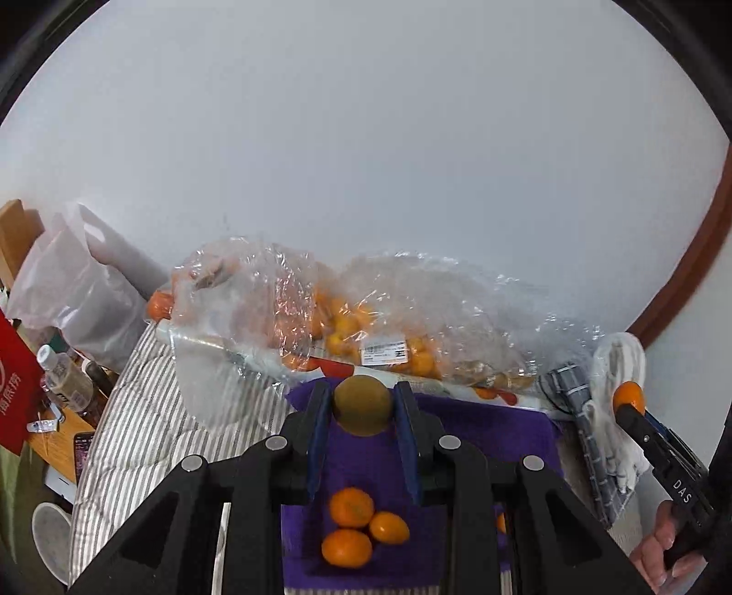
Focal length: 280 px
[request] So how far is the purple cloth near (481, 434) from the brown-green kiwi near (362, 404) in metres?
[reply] around 0.278 m
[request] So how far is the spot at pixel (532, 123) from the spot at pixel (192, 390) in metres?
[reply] around 0.498 m
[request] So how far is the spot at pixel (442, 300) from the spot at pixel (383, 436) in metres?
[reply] around 0.186 m
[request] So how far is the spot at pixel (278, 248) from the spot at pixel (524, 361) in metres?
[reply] around 0.358 m
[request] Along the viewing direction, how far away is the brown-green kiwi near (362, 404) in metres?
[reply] around 0.114 m
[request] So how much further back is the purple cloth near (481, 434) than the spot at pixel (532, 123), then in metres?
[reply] around 0.091 m
